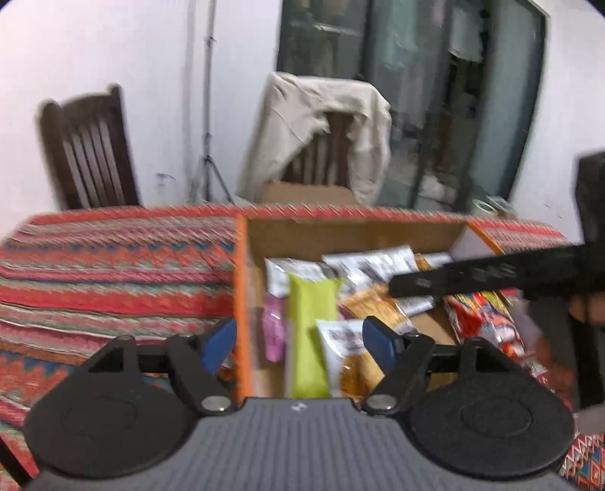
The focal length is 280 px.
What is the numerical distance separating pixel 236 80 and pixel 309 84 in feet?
2.116

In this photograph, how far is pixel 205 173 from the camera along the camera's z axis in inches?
61.40

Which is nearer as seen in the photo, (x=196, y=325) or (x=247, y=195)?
(x=196, y=325)

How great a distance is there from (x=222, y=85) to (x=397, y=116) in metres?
1.455

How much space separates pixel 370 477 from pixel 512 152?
287.1cm

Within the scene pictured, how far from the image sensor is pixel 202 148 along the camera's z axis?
147.9cm

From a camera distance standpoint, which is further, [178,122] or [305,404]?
[178,122]

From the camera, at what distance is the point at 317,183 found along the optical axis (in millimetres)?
1163

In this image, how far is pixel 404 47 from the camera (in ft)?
5.744

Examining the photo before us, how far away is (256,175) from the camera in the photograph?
1055mm

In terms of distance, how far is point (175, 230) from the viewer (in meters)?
0.391

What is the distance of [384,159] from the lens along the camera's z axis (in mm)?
1083

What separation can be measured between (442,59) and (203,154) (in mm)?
1749

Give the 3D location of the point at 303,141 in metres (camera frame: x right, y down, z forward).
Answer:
(0.012, -0.420, 1.013)

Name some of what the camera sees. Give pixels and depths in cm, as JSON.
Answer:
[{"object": "oat packet", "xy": [346, 351], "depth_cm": 20.3}, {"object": "green packet", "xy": [308, 332], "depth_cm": 21.4}, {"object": "bench", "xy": [113, 264], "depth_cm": 31.5}]

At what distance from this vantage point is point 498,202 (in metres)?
1.951

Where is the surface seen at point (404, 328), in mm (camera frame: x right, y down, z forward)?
(98, 72, 246)

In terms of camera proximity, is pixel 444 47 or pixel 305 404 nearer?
pixel 305 404
